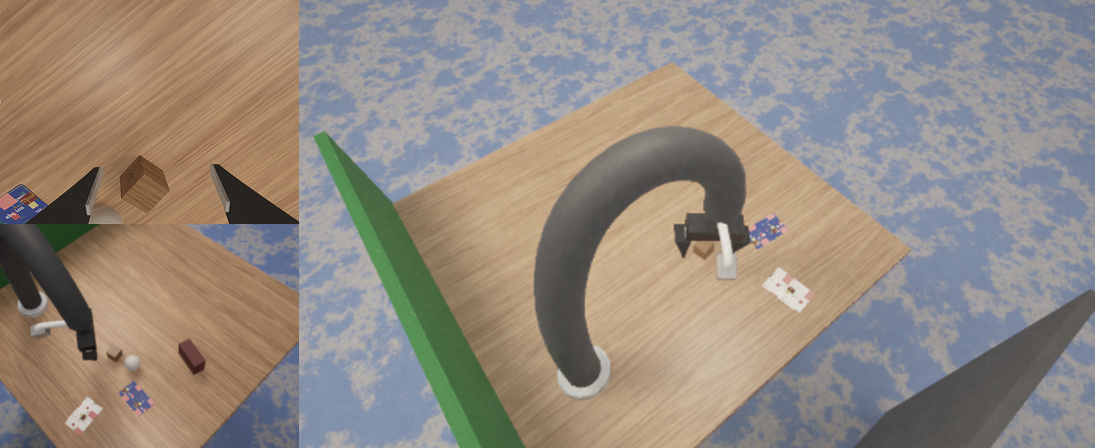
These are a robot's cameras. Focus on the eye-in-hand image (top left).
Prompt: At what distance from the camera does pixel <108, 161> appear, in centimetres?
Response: Around 21.5 centimetres.

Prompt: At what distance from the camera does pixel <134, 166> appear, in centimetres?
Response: Around 21.2 centimetres.

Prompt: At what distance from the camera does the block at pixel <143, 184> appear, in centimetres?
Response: Around 19.4 centimetres.

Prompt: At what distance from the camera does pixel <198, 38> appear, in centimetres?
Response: Around 18.6 centimetres.

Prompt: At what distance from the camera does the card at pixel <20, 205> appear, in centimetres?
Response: Around 21.7 centimetres.

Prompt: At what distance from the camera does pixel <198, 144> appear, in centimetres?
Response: Around 22.5 centimetres.

